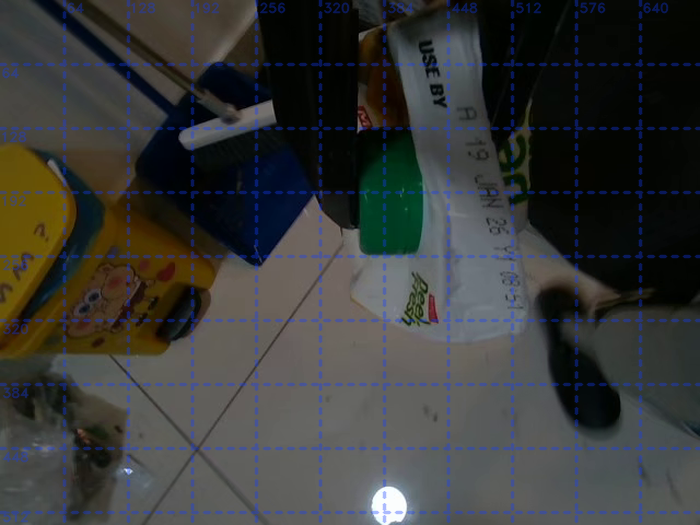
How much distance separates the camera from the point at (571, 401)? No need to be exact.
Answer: ~585 mm.
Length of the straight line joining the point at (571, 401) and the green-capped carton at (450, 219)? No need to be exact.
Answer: ~610 mm.
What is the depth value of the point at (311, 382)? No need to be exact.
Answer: ~683 mm.
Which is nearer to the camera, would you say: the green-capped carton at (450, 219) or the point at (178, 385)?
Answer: The green-capped carton at (450, 219).
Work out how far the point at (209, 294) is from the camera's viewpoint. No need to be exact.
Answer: ~755 mm.
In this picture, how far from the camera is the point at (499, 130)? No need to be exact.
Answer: ~76 mm.
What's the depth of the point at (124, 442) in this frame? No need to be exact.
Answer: ~713 mm.
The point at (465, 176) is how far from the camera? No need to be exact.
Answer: ~74 mm.
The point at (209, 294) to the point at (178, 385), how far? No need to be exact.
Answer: ~154 mm.
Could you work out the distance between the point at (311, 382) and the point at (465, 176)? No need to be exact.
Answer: ~648 mm.
